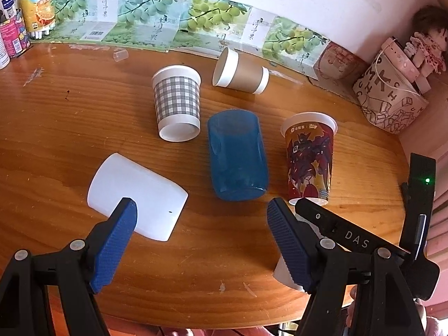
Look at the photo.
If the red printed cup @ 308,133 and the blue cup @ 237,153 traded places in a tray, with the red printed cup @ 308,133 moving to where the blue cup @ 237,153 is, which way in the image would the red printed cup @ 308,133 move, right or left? left
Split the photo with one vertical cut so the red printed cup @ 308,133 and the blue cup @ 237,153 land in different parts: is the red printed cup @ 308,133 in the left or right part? right
